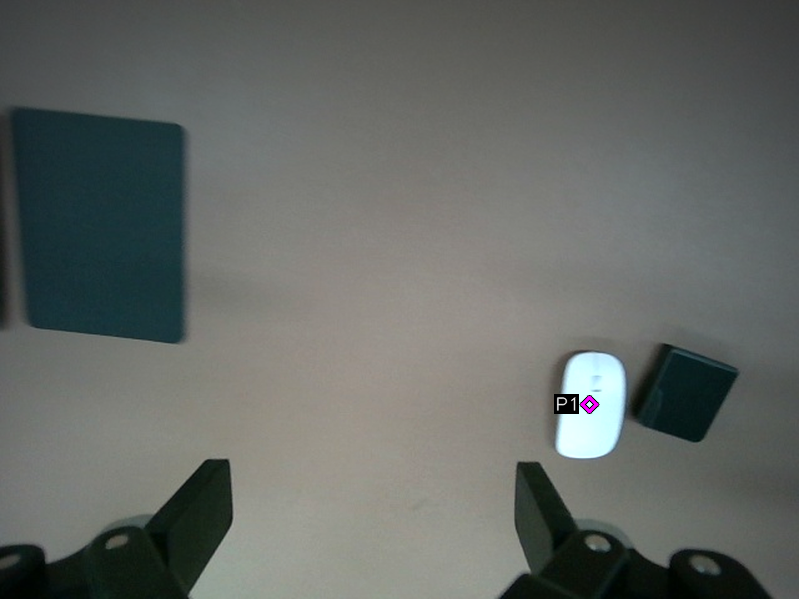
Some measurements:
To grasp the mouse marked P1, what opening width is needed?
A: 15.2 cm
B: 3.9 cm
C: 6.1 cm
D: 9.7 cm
C
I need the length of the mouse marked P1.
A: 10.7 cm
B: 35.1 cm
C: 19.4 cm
A
